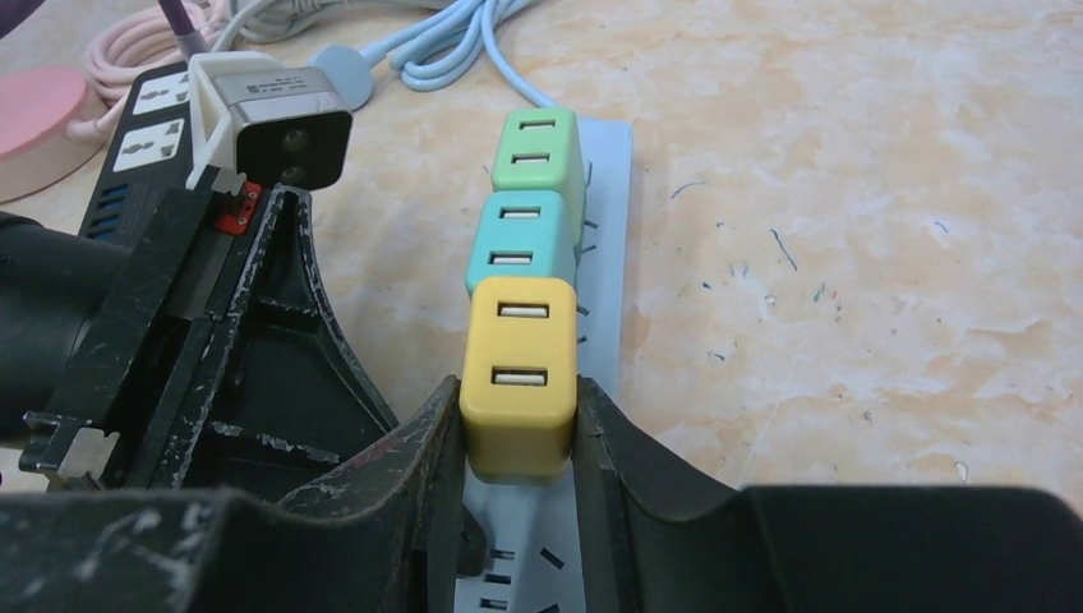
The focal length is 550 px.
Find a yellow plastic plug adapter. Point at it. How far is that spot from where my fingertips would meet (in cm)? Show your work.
Where the fingertips would meet: at (527, 386), depth: about 14.9 cm
Yellow plastic plug adapter: at (516, 392), depth: about 12.1 cm
Forward = object depth - fingertip depth = 12.1 - 14.9 = -2.8 cm
Right of the fingertips: about -0.2 cm
Down from the fingertips: about -0.3 cm
Distance = sqrt(forward^2 + right^2 + down^2) = sqrt((-2.8)^2 + (-0.2)^2 + (-0.3)^2) = 2.8 cm
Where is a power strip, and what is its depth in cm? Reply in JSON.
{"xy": [528, 581], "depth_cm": 14.9}
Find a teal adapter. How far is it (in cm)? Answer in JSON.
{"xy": [524, 236], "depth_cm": 16.0}
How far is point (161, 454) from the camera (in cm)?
11.6
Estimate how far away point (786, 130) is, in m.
0.279
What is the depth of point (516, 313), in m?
0.134
